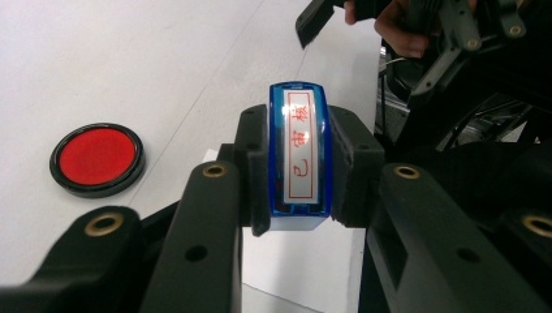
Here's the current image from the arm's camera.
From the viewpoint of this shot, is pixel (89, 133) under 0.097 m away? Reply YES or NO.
NO
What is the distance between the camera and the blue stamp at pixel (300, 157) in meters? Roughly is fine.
0.10 m
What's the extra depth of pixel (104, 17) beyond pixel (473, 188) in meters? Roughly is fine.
0.05 m
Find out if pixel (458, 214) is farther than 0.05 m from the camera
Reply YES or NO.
YES
